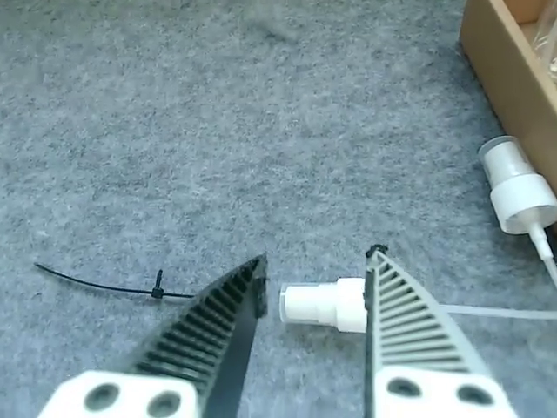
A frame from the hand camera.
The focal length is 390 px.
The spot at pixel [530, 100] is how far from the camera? 0.166 m
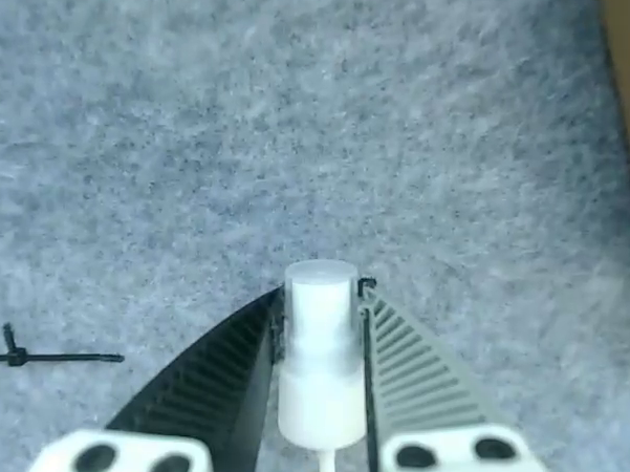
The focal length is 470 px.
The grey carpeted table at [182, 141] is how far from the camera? 0.128 m
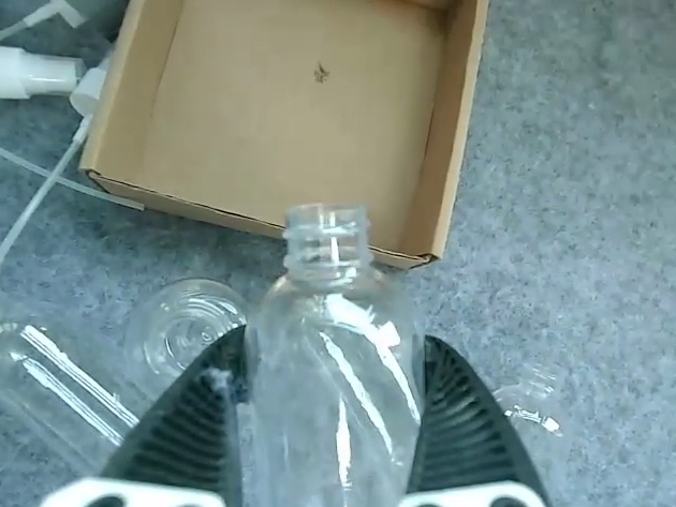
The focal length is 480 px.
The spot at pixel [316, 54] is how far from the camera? 0.261 m
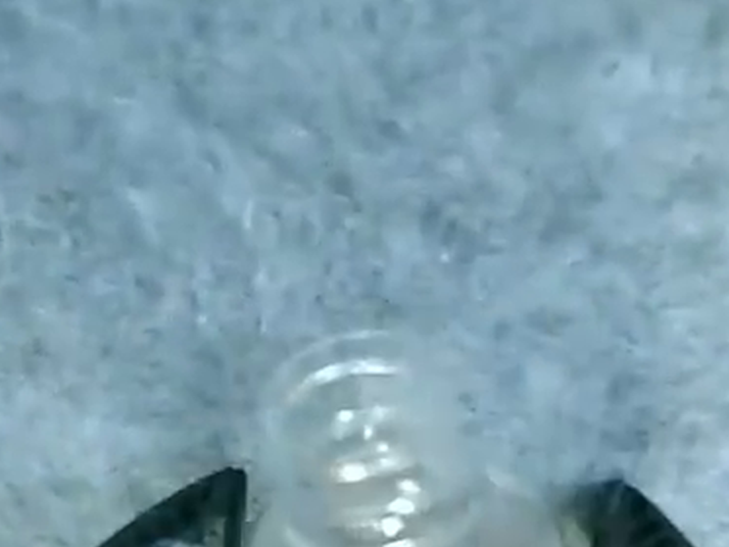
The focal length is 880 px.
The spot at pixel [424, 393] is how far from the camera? 0.113 m
